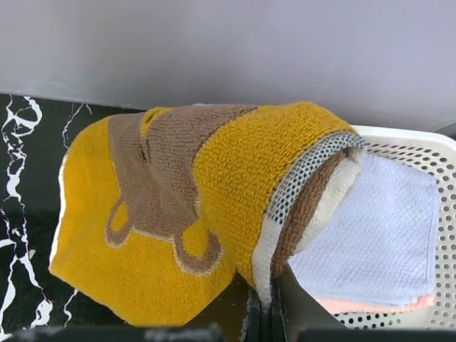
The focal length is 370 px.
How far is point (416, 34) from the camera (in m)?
0.248
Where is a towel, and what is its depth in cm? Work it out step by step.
Position in the image: (369, 263)
Edges: (360, 311), (369, 154)
Size in pixels = √((369 - 360)² + (311 - 154)²) = 157 px
Actual size ≈ 14.0 cm
Depth = focal length × actual size / size in pixels = 370 × 14.0 / 157 = 33.0 cm
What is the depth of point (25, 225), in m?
0.302
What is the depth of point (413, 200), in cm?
33.1
